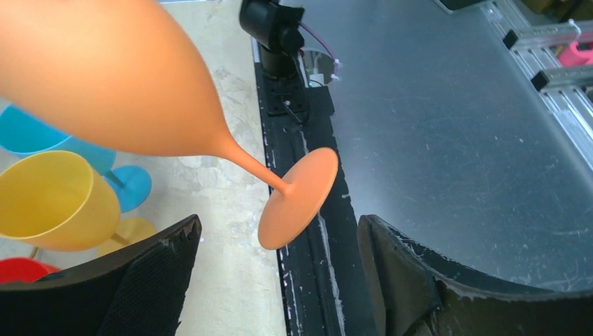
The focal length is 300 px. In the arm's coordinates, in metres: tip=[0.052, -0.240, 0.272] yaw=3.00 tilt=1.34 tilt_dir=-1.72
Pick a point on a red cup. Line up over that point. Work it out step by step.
Red cup: pixel (23, 269)
Where the gripper would land: (285, 234)
Error right in the picture ≈ -0.211 m
Error up in the picture ≈ -0.004 m
Picture right, in the arm's axes = (cos(yaw), sin(yaw)) = (cos(3.00), sin(3.00)) = (-0.990, 0.141)
Picture up, in the arm's axes = (-sin(yaw), cos(yaw)) = (-0.141, -0.990)
Move = error right × picture right + error up × picture up = -0.211 × (-0.990, 0.141) + (-0.004) × (-0.141, -0.990) = (0.209, -0.026) m
New position = tip + move = (0.052, -0.240) + (0.209, -0.026) = (0.261, -0.266) m
Distance to move = √(0.209² + (-0.026)²) = 0.211 m
Lined up to begin with (within 0.02 m)? 0.211 ≥ 0.02, so no
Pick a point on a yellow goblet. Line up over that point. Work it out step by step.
Yellow goblet: pixel (58, 199)
Where the gripper would land: (285, 234)
Error right in the picture ≈ -0.238 m
Error up in the picture ≈ 0.073 m
Picture right, in the arm's axes = (cos(yaw), sin(yaw)) = (cos(3.00), sin(3.00)) = (-0.990, 0.141)
Picture up, in the arm's axes = (-sin(yaw), cos(yaw)) = (-0.141, -0.990)
Move = error right × picture right + error up × picture up = -0.238 × (-0.990, 0.141) + 0.073 × (-0.141, -0.990) = (0.225, -0.106) m
New position = tip + move = (0.052, -0.240) + (0.225, -0.106) = (0.277, -0.346) m
Distance to move = √(0.225² + (-0.106)²) = 0.249 m
Lined up to begin with (within 0.02 m)? 0.249 ≥ 0.02, so no
